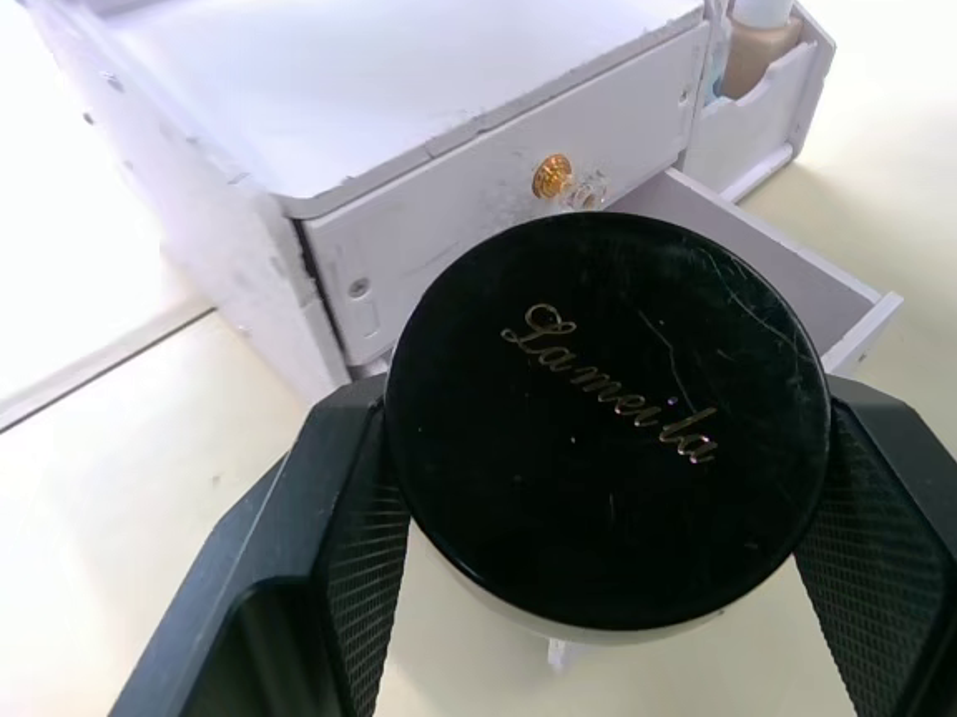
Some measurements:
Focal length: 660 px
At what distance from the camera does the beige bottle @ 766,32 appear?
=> Roughly 27.8 cm.
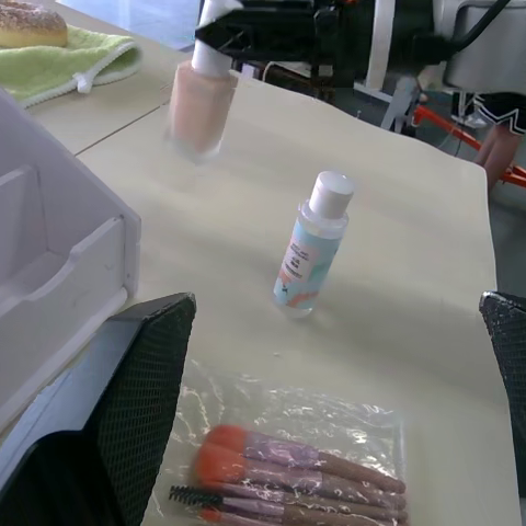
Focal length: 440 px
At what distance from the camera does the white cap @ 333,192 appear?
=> Roughly 24.6 cm.
